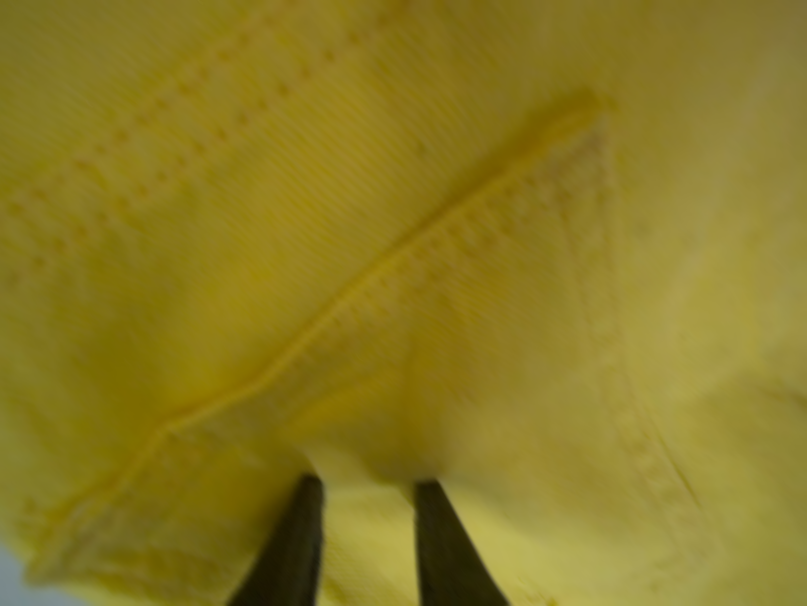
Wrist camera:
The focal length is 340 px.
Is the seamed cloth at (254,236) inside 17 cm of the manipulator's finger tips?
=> Yes
